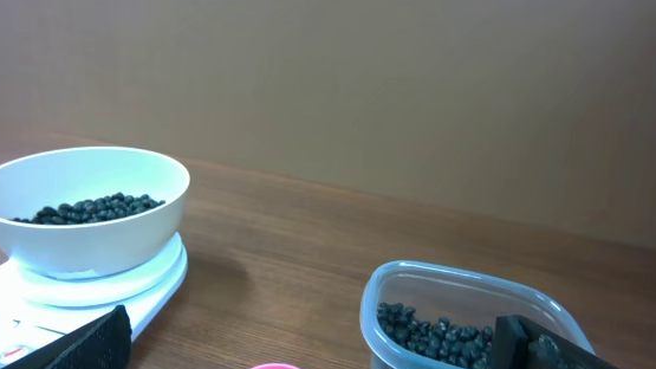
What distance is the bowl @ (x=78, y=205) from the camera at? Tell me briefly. Around 383 millimetres.
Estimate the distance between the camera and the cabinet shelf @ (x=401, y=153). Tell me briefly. I can't find the cabinet shelf in this picture.
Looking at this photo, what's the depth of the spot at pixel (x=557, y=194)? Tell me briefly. The spot at pixel (x=557, y=194) sits about 570 millimetres away.
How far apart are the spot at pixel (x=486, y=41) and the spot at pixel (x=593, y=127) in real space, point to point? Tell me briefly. They're about 187 millimetres apart.
